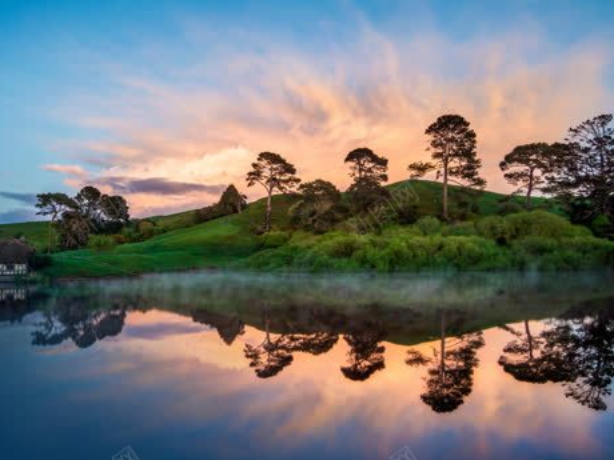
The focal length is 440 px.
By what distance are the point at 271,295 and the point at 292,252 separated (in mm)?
22889

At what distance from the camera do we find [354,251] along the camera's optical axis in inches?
1770

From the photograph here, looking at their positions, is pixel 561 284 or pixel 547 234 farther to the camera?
pixel 547 234

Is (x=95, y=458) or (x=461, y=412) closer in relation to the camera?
(x=95, y=458)

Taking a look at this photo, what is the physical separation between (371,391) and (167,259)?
4333 centimetres

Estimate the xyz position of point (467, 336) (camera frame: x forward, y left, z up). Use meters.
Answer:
(15.80, -5.55, -3.73)

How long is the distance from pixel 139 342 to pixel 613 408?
1314 cm

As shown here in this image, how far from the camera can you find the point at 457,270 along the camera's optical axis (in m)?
42.5

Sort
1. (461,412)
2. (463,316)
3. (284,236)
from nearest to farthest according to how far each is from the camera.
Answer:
(461,412)
(463,316)
(284,236)

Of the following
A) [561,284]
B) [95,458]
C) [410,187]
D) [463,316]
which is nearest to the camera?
[95,458]

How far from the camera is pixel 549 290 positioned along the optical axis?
98.0 ft

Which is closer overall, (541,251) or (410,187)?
(541,251)

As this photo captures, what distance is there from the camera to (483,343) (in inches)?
586

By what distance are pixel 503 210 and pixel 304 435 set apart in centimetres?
6372

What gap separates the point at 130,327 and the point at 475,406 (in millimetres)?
13415

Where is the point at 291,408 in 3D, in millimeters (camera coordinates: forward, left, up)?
(8792, 323, -3587)

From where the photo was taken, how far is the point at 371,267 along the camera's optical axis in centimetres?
4277

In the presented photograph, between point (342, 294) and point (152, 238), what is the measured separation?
181 feet

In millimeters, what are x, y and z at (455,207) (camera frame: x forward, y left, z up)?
(66290, -21557, 3283)

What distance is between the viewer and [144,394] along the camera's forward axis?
9.42 meters

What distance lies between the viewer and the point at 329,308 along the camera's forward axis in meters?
21.9

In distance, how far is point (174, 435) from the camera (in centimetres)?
730

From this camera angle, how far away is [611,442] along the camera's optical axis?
7746mm
